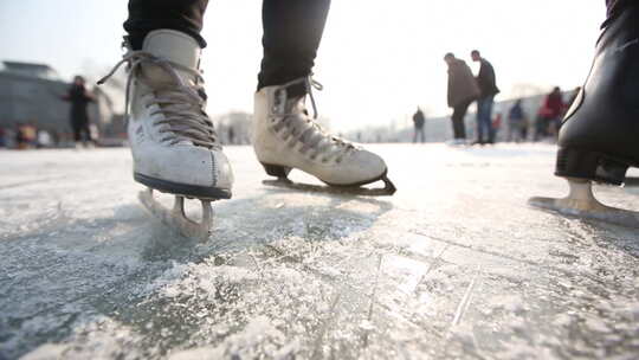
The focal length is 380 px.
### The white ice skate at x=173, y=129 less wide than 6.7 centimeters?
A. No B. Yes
A

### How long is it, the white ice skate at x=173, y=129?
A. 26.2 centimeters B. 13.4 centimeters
A

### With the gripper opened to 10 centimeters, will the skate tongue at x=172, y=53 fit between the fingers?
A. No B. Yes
B

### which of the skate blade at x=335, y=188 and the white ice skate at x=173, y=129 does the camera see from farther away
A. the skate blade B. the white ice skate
A

